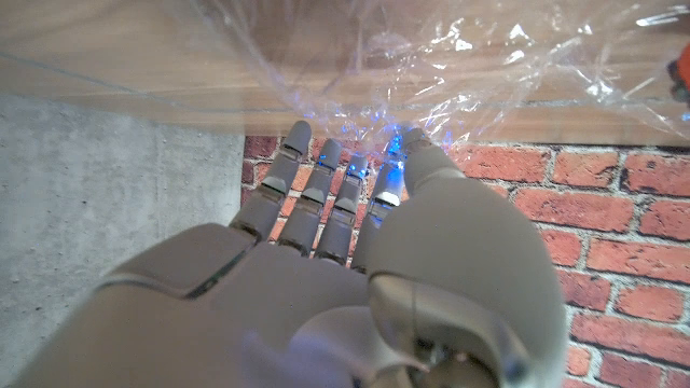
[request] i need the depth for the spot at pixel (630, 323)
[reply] approx. 429 mm
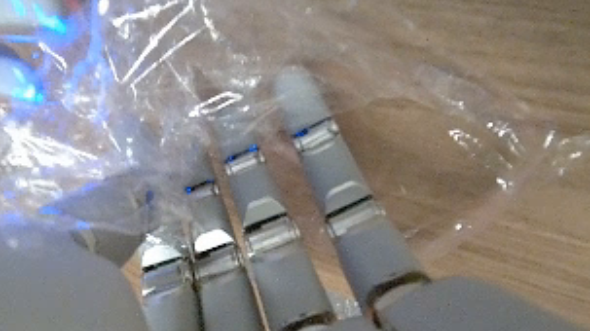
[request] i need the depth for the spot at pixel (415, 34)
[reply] approx. 165 mm
